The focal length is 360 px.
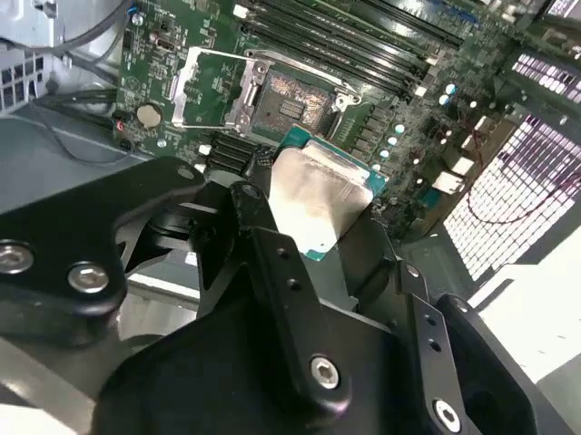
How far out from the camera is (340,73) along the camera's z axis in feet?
0.951

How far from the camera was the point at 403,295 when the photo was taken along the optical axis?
0.103m

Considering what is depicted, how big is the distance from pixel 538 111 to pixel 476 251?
0.110 m

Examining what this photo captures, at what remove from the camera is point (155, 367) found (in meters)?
0.058

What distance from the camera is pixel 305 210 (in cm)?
14.5

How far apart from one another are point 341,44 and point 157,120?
167mm

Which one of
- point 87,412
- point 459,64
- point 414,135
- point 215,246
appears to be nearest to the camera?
point 87,412

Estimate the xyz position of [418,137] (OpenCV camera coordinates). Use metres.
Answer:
(0.115, -0.070, 0.320)

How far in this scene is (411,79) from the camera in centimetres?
28.6

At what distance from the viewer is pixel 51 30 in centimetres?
20.4

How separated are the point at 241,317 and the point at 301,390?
0.021 meters

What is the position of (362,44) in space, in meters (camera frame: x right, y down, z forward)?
(0.057, -0.132, 0.276)

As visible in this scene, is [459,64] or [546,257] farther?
[459,64]

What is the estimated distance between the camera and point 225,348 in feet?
0.216

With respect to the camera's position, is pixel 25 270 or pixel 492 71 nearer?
pixel 25 270

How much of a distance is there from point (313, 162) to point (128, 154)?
24.3cm

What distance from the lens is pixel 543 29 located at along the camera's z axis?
0.788 ft

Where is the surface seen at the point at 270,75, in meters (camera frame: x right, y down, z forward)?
(-0.015, -0.113, 0.289)

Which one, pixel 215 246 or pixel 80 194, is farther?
pixel 215 246

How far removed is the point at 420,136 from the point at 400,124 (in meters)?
0.027

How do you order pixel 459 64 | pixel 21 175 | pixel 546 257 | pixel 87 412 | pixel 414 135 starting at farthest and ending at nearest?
pixel 414 135, pixel 459 64, pixel 21 175, pixel 546 257, pixel 87 412

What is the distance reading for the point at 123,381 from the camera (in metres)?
0.055

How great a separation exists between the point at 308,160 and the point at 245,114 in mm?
184
